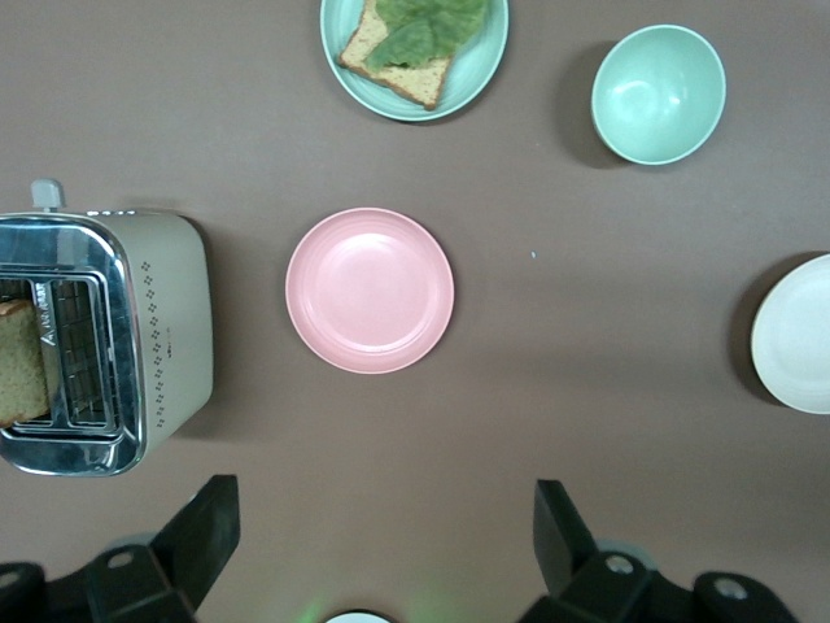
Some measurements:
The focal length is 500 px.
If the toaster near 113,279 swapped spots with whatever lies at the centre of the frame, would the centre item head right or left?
left
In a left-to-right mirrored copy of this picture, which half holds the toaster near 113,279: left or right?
right
